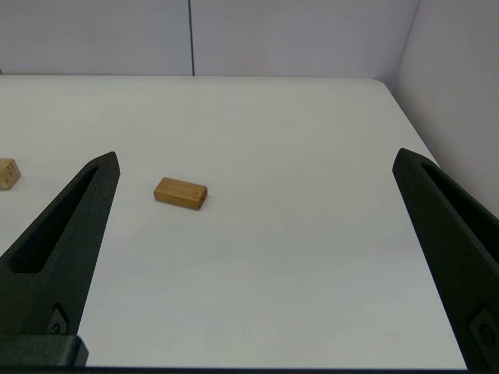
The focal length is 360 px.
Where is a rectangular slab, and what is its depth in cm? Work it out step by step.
Position in the image: (181, 192)
Edge pixels: (155, 187), (205, 199)
Apparent span = sqrt((205 - 155)**2 + (199 - 187)**2) = 51 px
True span ~ 5.9 cm
Distance = focal length * true span / apparent span = 360 * 5.9 / 51 = 41.6 cm
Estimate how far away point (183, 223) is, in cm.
38.5
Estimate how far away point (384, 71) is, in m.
0.659
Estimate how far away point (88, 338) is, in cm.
28.5
